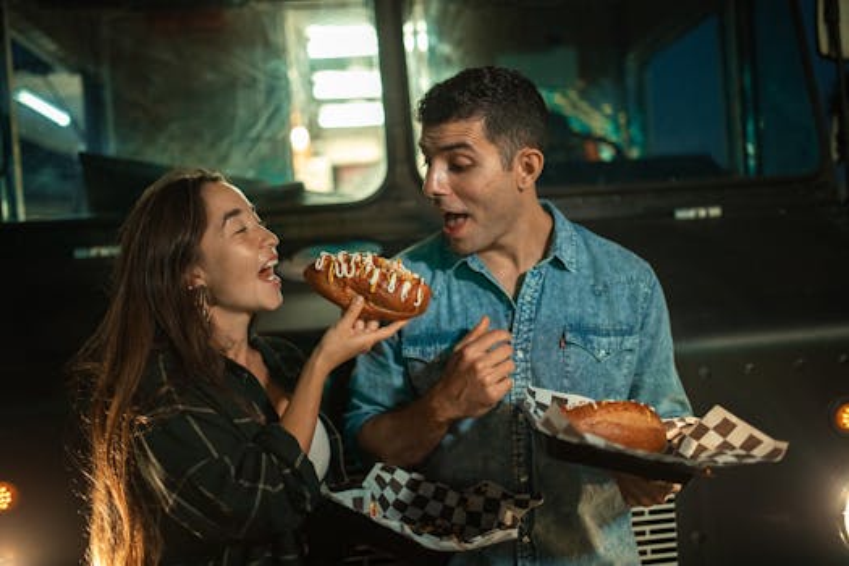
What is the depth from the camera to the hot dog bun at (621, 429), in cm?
204.7
